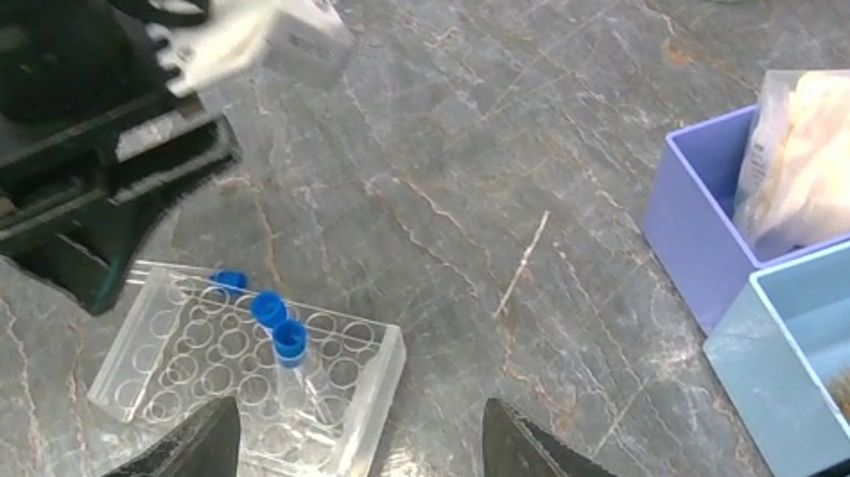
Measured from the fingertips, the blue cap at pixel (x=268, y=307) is 5.5 in away.
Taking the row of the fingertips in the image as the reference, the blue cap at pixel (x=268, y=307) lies above it.
